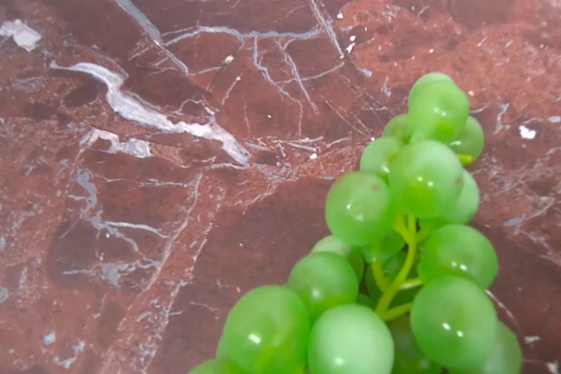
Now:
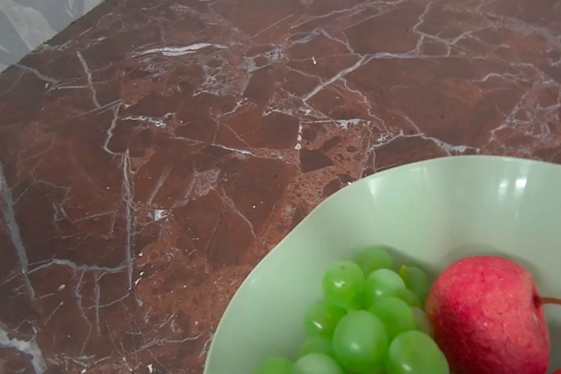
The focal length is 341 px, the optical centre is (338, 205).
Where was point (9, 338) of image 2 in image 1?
[173, 121]
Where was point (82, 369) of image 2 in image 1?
[310, 154]
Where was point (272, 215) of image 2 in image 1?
out of view
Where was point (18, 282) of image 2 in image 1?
[155, 56]
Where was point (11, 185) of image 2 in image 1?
out of view
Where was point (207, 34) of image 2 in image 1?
out of view
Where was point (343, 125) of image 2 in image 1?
out of view
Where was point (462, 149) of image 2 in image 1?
out of view
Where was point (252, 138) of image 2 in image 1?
out of view
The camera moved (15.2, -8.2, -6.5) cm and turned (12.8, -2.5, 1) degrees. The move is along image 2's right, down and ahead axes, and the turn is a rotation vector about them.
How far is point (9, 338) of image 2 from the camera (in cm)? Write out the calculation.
Match in image 1: (173, 121)
Lens distortion: small, but non-square pixels can throw off triangulation
Depth ~ 22.9 cm
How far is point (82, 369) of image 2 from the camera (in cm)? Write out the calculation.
Match in image 1: (310, 154)
Lens distortion: small, but non-square pixels can throw off triangulation
Depth ~ 21.0 cm
